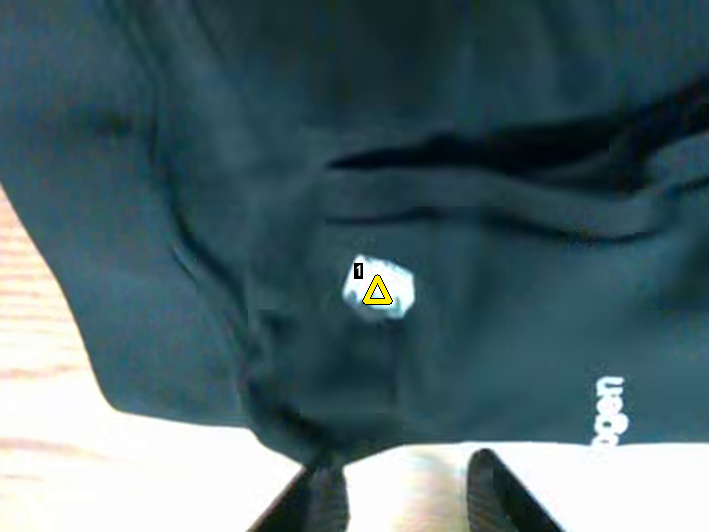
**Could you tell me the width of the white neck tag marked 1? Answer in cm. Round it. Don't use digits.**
Three centimetres

